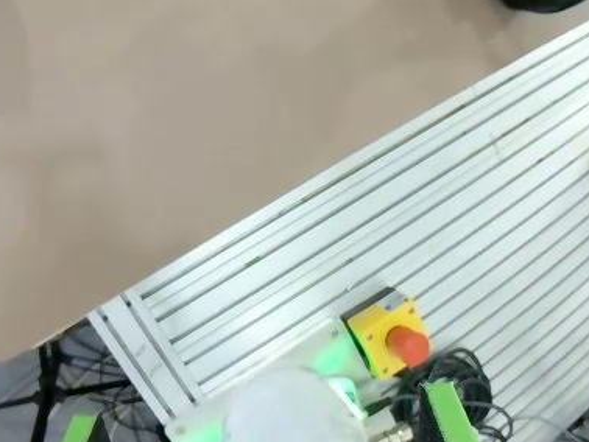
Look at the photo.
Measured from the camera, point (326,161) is 48 cm away.
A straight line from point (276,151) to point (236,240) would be 17 cm long.
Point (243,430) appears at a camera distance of 58 cm.
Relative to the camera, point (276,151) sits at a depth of 46 cm.
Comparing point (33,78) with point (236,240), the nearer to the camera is point (33,78).
